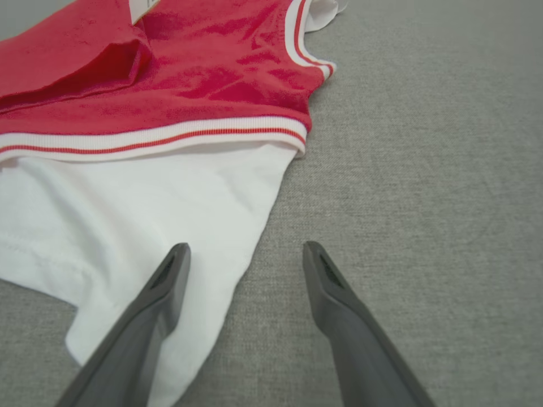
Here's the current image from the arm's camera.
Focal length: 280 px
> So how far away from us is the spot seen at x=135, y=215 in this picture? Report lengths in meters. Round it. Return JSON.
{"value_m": 0.11}
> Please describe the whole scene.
A red garment with white and red striped trim lies on a plain grey surface, with white fabric spreading out below its edge. Two dark gripper fingers reach in from the bottom of the view, and the right side of the surface is empty.
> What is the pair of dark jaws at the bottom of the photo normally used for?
Gripping and picking things up
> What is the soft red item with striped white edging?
It is a piece of clothing.
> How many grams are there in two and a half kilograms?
There are 2,500 grams in two and a half kilograms.
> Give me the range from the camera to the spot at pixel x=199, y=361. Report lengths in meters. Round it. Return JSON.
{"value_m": 0.09}
